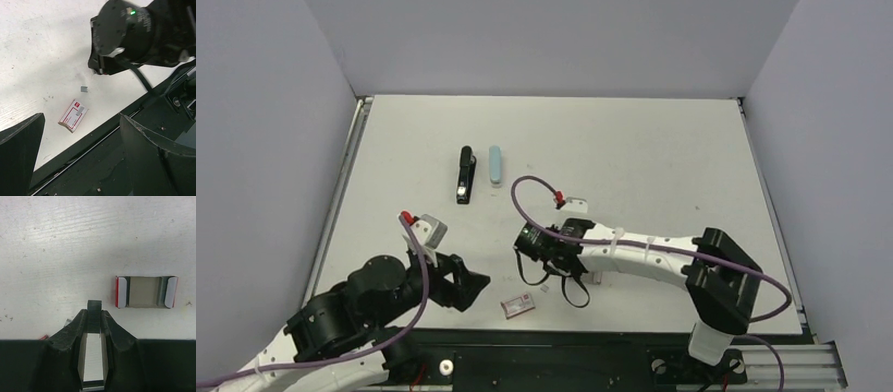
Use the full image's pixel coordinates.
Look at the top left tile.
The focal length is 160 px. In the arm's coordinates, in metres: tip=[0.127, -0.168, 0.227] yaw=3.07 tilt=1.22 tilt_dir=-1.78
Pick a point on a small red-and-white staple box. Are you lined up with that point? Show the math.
Small red-and-white staple box: at (73, 115)
Going straight down, the gripper lands at: (49, 136)
Offset right in the picture ≈ 0.048 m
Offset up in the picture ≈ 0.046 m
Picture right, in the arm's axes = (cos(yaw), sin(yaw)) = (cos(3.07), sin(3.07)) = (-0.997, 0.072)
Picture up, in the arm's axes = (-sin(yaw), cos(yaw)) = (-0.072, -0.997)
Move = offset right × picture right + offset up × picture up = 0.048 × (-0.997, 0.072) + 0.046 × (-0.072, -0.997) = (-0.051, -0.042) m
Target = tip + move = (0.127, -0.168) + (-0.051, -0.042) = (0.076, -0.210) m
Length of the move = √((-0.051)² + (-0.042)²) = 0.066 m
Lined up (within 0.02 m)? 0.066 ≥ 0.02, so no
